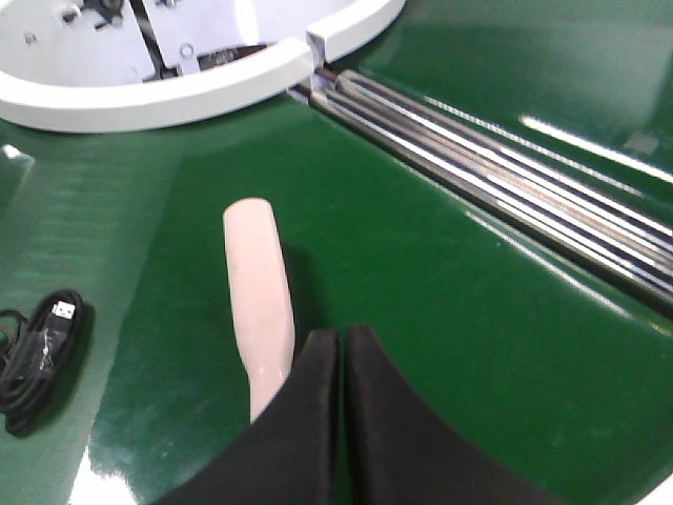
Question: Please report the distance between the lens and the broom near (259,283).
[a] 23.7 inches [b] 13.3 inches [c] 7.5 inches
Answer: [b]

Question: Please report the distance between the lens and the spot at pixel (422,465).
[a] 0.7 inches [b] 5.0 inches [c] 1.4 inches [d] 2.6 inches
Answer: [d]

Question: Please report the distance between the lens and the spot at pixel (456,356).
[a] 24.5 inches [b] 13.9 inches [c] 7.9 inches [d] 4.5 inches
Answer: [b]

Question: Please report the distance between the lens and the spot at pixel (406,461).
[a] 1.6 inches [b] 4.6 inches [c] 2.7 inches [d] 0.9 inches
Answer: [c]

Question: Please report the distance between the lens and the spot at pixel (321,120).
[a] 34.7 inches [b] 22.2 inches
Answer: [b]

